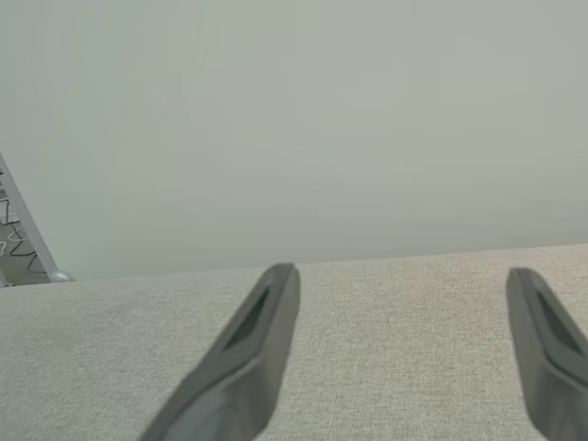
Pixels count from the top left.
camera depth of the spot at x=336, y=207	70.2 centimeters
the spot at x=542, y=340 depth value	8.1 centimeters
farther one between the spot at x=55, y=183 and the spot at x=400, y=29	the spot at x=55, y=183
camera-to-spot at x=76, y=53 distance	73.2 centimeters
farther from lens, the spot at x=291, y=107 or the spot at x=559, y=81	the spot at x=291, y=107
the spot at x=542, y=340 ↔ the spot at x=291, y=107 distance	60.1 centimeters
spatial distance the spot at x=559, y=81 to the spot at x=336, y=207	31.6 centimeters
